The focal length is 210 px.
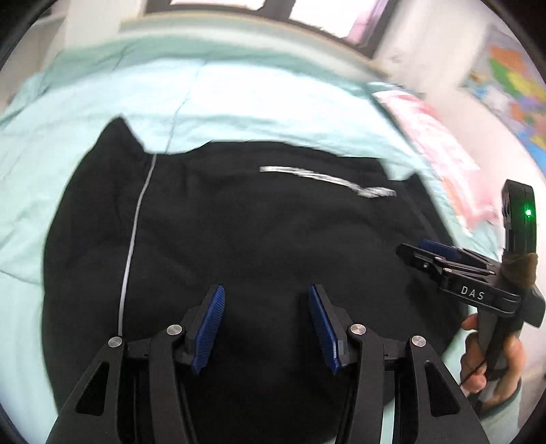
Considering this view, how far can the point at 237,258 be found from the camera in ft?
0.46

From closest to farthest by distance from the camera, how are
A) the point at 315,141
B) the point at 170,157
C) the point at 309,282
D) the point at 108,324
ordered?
the point at 108,324, the point at 309,282, the point at 170,157, the point at 315,141

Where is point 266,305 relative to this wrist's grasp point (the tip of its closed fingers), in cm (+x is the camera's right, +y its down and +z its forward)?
(-0.2, 0.9, -0.8)

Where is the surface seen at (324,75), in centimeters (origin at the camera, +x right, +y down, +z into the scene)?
(24.9, -72.1, 75.3)

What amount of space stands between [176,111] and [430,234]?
0.51 meters

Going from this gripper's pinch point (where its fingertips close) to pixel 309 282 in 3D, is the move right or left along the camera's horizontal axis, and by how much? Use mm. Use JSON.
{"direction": "right", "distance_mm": 27}

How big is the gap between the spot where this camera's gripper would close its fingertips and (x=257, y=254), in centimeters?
2.7

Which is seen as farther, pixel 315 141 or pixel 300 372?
pixel 315 141

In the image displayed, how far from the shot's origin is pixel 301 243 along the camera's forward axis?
15.7cm

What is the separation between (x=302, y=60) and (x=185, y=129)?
774 millimetres

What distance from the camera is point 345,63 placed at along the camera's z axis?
2.505 feet

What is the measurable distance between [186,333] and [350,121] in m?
0.71

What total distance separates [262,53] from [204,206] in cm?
88.3

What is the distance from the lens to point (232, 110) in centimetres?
40.0

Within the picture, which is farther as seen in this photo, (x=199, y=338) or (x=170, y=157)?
(x=170, y=157)

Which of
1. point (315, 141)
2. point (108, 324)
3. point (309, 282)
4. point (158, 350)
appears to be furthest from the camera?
point (315, 141)

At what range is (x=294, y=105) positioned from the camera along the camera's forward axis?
513 mm

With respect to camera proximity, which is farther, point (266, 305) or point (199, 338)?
point (266, 305)

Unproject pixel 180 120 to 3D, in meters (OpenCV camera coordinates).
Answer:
(-0.169, -0.213, 0.333)

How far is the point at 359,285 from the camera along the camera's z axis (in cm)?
14.9

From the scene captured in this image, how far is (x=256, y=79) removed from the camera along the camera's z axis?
553 mm

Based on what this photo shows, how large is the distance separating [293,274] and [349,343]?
0.239ft

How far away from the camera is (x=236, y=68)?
0.57m

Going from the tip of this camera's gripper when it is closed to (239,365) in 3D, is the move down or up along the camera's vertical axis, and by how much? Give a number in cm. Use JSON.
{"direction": "down", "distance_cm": 3.6}

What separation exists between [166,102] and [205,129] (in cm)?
14.4

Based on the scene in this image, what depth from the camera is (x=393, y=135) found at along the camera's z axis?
2.186ft

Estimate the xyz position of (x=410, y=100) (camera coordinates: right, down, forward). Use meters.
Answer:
(0.655, -0.621, 0.683)
